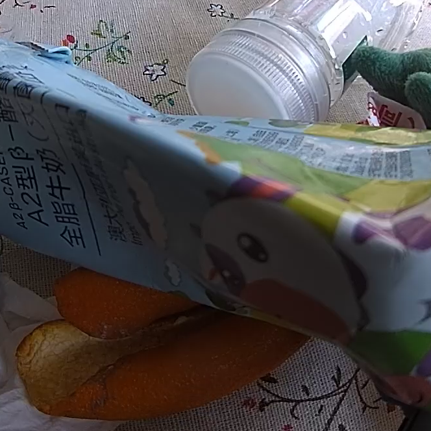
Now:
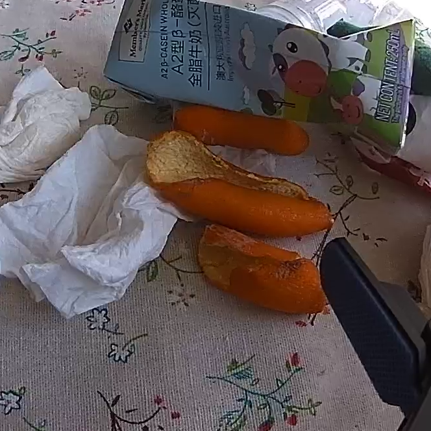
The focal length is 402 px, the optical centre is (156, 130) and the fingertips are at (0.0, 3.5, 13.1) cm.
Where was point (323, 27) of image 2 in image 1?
[335, 60]
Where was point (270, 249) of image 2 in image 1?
out of view
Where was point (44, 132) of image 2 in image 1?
out of view
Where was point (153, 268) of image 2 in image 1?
out of view
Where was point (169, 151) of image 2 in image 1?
[45, 357]
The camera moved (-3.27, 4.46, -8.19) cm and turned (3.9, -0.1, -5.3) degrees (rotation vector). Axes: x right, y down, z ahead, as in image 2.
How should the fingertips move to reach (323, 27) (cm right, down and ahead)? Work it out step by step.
Match in image 1: (335, 60)
Lens distortion: too large to triangulate
Depth by eye ≈ 18.5 cm
Right of the camera ≈ 8.4 cm
Down from the camera ≈ -5.2 cm
From the fingertips = (right, down, depth) - fingertips = (8.4, -5.2, 18.5) - (0.0, 3.5, 13.1) = (8.4, -8.7, 5.4) cm
If I closed now, would that point be between the fingertips? no
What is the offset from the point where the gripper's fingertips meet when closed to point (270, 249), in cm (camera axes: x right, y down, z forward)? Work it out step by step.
Match in image 1: out of view, so can't triangulate
Depth by eye ≈ 13.6 cm
Right of the camera ≈ 4.1 cm
Down from the camera ≈ 4.3 cm
From the fingertips = (right, down, depth) - fingertips = (4.1, 4.3, 13.6) - (0.0, 3.5, 13.1) = (4.1, 0.8, 0.5) cm
If I closed now, would that point be between the fingertips? maybe
